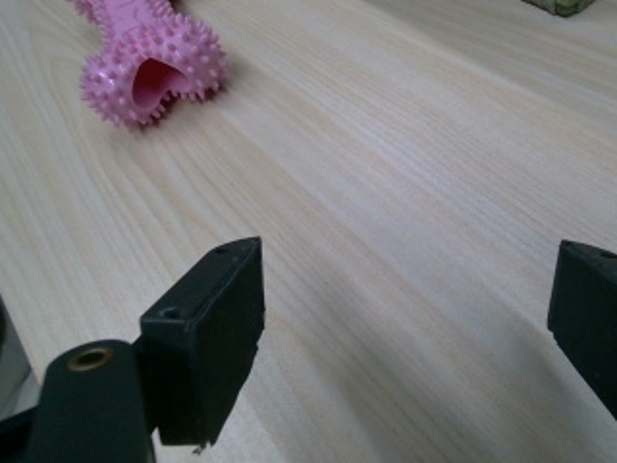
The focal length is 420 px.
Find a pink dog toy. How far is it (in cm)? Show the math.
Position in the image: (157, 62)
Edges: (87, 63), (224, 63)
Size in the image = 224 - 87 = 137 px
Physical size ≈ 5.2 cm
Depth = focal length × physical size / size in the image = 420 × 5.2 / 137 = 15.9 cm
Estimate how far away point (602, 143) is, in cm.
14.1
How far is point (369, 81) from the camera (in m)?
0.172
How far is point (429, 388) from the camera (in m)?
0.115
